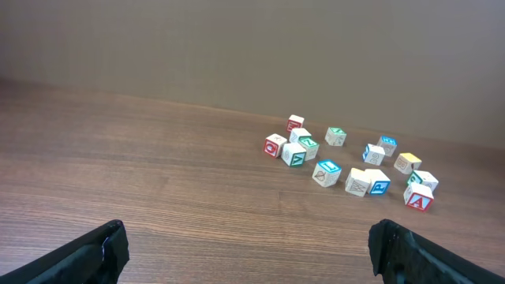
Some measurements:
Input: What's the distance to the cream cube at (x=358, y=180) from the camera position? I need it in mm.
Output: 397
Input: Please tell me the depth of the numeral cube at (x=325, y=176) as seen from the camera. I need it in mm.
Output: 405
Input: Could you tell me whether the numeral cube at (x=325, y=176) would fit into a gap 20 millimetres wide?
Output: No
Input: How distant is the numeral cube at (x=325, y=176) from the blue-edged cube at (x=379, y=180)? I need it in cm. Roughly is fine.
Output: 9
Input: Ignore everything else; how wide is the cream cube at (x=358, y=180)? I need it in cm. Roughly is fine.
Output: 3
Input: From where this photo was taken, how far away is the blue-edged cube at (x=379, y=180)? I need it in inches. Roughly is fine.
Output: 16
